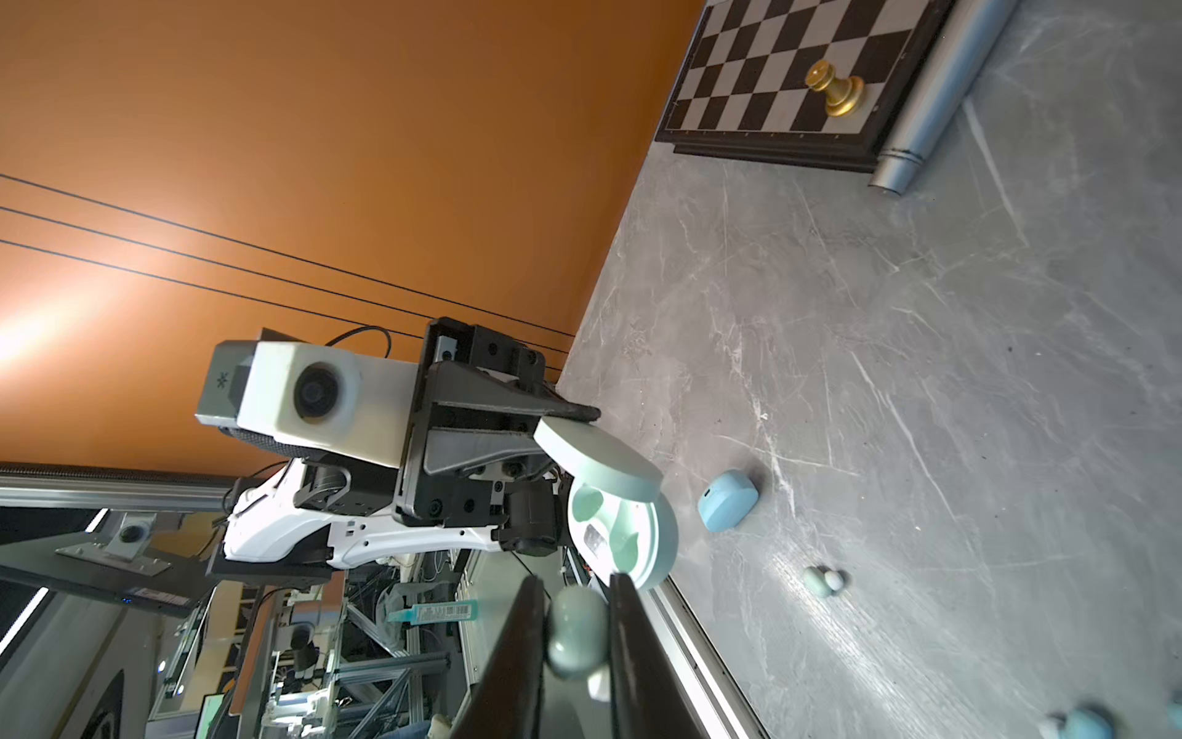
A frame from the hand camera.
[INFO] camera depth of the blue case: 14.4 inches.
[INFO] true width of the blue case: 2.2 inches.
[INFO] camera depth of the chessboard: 17.3 inches.
